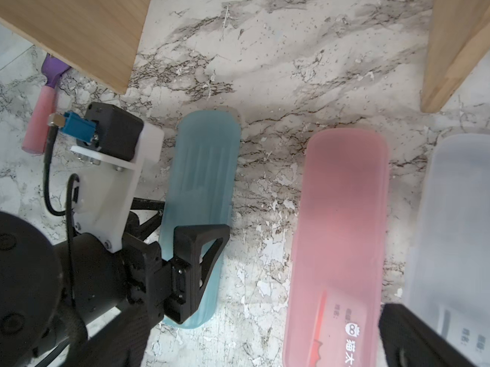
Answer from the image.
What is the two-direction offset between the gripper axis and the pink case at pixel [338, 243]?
Move the gripper 7.1 centimeters right and 5.9 centimeters down.
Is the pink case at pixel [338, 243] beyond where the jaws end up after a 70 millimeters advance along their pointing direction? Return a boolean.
true
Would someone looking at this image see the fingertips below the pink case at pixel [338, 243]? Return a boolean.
True.
